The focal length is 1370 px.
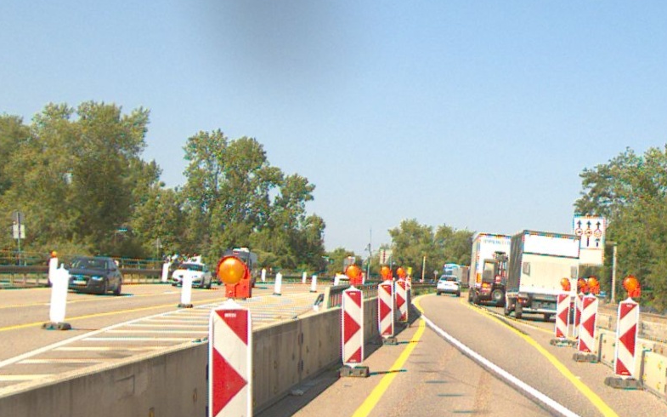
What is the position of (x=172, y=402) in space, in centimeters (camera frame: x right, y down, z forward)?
(-119, 139, 1052)

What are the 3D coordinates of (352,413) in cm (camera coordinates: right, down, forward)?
(20, 206, 1454)

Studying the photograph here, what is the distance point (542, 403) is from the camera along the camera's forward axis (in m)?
15.5

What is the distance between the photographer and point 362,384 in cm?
1819

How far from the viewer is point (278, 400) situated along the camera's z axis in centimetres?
1576

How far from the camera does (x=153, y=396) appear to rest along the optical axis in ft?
32.8

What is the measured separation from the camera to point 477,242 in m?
78.2

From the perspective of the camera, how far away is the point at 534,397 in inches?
644

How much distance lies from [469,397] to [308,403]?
6.44ft

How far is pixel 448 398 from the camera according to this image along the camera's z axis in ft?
52.8

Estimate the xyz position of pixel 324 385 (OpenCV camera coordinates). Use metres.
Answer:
(-0.12, 2.22, 18.24)

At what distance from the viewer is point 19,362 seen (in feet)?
68.4

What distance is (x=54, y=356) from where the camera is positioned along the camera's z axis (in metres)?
22.3
